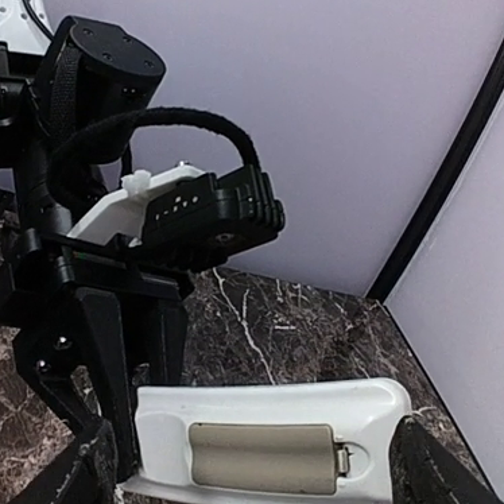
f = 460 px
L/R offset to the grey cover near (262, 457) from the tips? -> Right: 0.3 centimeters
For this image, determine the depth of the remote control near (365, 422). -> 12.7 centimeters
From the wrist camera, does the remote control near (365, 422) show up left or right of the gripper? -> Right
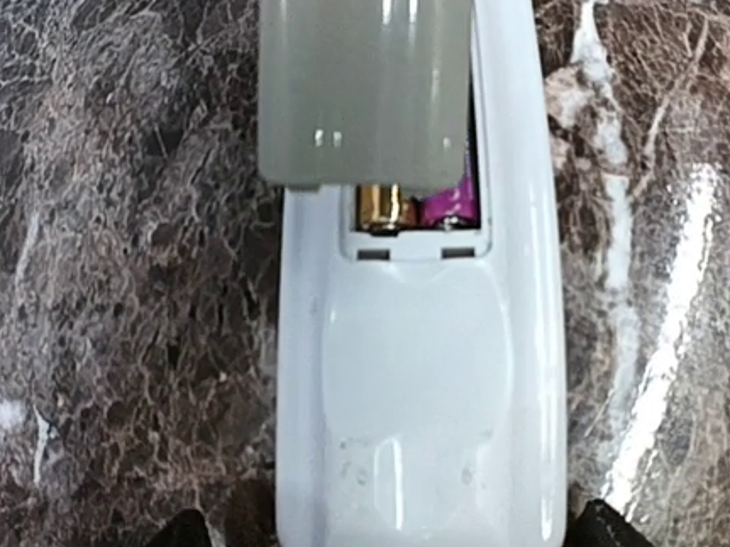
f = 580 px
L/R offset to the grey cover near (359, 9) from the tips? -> Left: 0.5 centimeters
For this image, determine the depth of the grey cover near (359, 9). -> 5.8 centimeters
